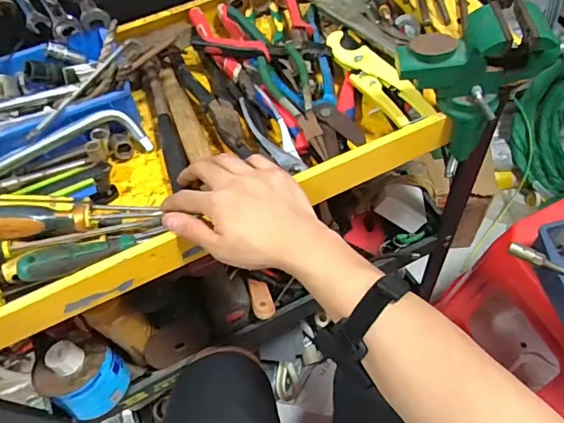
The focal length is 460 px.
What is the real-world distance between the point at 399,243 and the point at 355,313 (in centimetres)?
43.7

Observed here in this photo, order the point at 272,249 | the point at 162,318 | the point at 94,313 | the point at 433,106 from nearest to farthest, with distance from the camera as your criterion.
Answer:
the point at 272,249, the point at 433,106, the point at 94,313, the point at 162,318

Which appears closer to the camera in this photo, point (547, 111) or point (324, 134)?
point (324, 134)

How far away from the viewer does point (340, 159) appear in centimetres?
49.5

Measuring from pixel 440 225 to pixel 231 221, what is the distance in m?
0.473

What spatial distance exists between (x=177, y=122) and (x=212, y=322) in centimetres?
31.7

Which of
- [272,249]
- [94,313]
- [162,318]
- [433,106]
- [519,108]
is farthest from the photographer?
[519,108]

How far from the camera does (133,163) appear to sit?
58.2 centimetres

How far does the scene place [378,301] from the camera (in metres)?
0.368

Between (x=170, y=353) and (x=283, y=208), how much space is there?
1.356 feet

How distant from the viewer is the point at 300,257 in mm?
402

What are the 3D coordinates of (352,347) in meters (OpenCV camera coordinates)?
(0.060, 0.114, 0.380)

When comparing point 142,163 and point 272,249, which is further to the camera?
point 142,163

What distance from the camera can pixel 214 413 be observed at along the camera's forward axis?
0.540 meters

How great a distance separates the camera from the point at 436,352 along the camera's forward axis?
32.4 cm

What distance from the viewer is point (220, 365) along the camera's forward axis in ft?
1.954

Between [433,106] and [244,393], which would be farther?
[244,393]

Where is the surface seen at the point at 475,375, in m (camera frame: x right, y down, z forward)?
(0.134, 0.114, 0.305)

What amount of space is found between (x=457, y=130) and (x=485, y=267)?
438 mm

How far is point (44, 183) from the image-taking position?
0.547 m

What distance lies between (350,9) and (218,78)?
0.200 m

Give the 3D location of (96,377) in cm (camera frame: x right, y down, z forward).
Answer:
(-25.1, 22.7, 65.7)

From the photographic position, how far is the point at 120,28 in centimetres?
63.8
